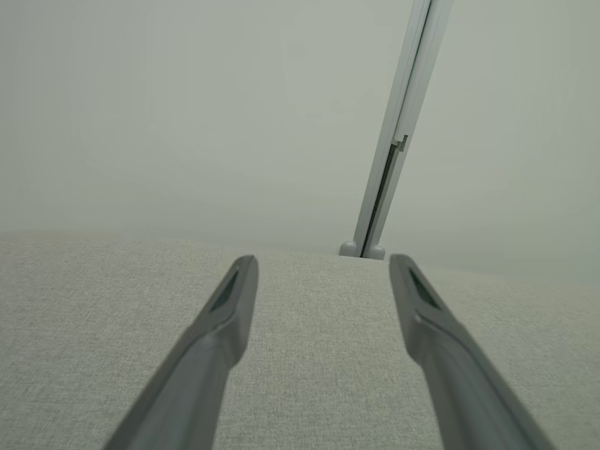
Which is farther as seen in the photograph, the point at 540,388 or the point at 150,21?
the point at 150,21

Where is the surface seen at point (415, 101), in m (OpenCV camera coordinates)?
(0.233, -0.250, 0.656)

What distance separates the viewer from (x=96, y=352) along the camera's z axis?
0.243m

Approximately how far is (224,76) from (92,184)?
0.347 meters

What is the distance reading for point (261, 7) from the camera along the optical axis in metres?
0.588

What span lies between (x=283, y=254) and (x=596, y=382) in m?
0.366

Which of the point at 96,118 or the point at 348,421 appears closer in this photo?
the point at 348,421

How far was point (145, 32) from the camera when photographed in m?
0.597

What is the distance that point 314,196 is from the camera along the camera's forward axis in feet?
2.397

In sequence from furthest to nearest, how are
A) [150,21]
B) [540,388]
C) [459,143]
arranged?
[459,143]
[150,21]
[540,388]

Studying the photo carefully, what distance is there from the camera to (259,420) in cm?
20.7

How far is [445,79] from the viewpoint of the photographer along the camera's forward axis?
640 millimetres

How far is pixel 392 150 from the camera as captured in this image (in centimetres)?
70.8

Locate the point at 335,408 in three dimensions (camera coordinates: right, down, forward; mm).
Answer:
(25, 128, 221)

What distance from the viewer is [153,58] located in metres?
0.613

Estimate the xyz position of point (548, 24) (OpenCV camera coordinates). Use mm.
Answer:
(484, -394, 600)

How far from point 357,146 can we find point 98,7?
0.508 metres

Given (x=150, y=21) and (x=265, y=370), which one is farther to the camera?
(x=150, y=21)

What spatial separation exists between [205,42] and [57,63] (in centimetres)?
25.9

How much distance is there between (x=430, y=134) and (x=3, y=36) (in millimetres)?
793

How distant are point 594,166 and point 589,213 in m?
0.128

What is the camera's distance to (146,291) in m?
0.316

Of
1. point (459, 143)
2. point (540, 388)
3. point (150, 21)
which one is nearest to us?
point (540, 388)
